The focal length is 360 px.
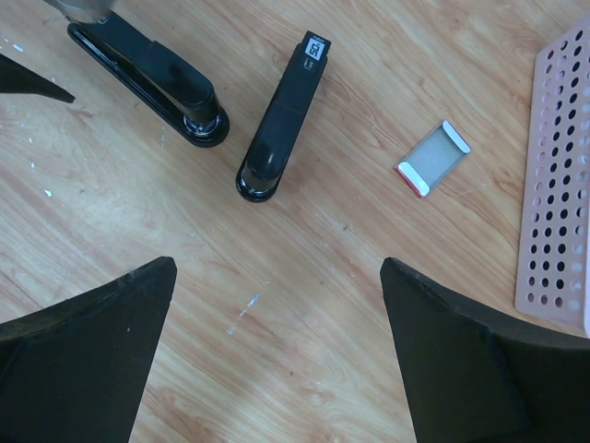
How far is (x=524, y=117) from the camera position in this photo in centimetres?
36.7

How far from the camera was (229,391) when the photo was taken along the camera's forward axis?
300mm

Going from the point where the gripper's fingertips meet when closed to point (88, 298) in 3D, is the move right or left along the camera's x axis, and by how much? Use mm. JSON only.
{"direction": "left", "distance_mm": 50}

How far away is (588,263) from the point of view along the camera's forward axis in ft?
0.887

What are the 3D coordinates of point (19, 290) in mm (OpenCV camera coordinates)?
(-217, 57, 283)

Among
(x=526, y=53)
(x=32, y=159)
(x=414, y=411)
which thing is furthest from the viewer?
(x=526, y=53)

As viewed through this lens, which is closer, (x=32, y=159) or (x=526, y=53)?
(x=32, y=159)

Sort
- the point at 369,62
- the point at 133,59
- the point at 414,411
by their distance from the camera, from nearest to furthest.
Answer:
the point at 414,411 → the point at 133,59 → the point at 369,62

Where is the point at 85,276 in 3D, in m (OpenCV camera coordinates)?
(-0.169, 0.047, 0.291)

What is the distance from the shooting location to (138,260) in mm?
299

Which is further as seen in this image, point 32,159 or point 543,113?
point 543,113

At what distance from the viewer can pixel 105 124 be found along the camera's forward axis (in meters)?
0.304

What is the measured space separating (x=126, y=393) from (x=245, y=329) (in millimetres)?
203

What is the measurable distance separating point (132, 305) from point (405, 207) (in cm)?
27.9

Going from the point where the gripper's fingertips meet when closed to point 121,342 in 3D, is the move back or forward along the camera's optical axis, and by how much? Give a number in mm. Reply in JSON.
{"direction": "back", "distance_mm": 45}

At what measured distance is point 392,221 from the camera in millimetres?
336

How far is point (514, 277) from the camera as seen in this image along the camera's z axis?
13.80 inches

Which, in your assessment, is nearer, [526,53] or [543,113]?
[543,113]

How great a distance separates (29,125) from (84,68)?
66 mm

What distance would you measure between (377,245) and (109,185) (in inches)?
9.47

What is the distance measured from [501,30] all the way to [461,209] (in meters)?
0.198

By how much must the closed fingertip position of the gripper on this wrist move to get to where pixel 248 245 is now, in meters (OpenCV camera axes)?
(-0.032, 0.004, 0.165)

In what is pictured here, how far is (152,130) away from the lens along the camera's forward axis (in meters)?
0.309

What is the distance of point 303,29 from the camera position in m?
0.338

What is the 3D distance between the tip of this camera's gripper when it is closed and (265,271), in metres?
0.168

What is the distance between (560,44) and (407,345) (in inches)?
14.72

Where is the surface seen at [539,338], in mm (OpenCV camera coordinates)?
(48, 23, 69)
